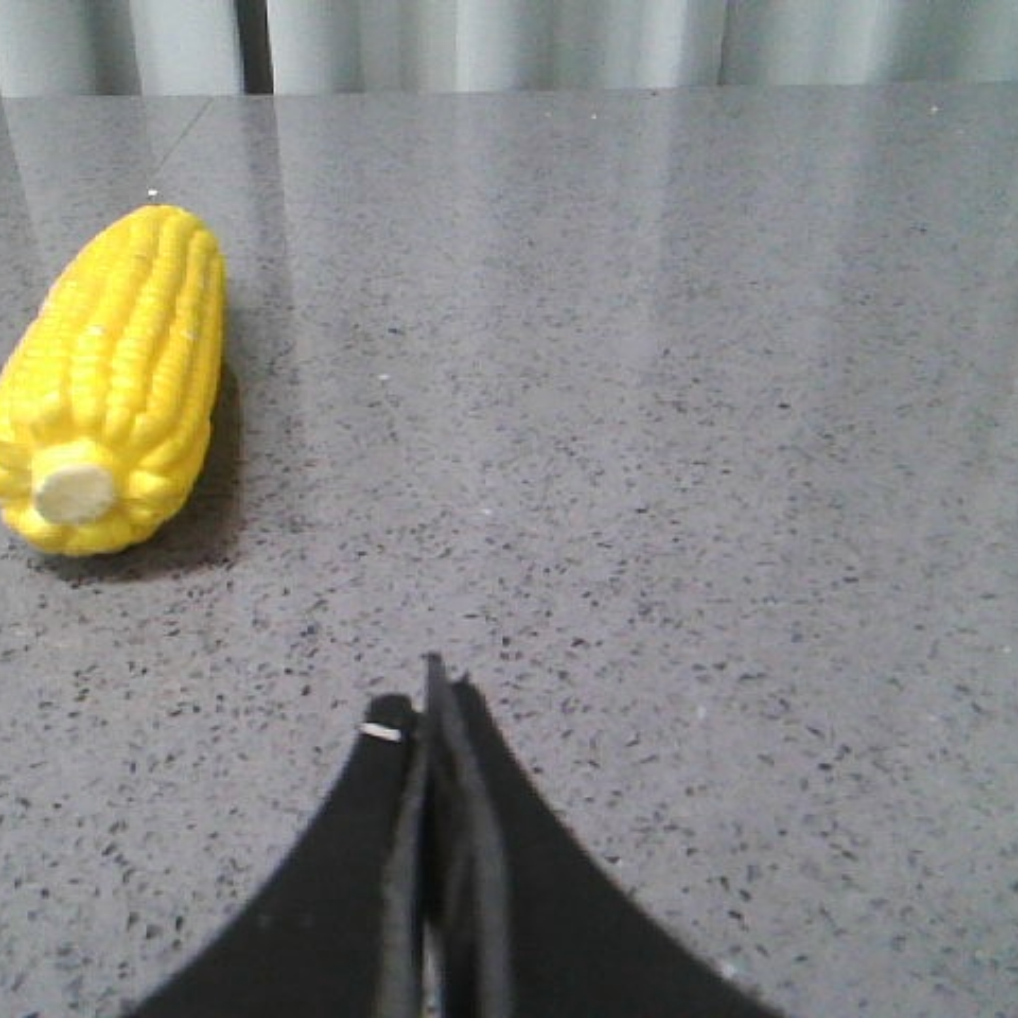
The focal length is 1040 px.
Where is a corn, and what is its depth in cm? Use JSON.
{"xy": [94, 414], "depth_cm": 22.0}
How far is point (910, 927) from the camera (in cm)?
16.2
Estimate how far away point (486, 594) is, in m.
0.232
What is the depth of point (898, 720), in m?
0.198
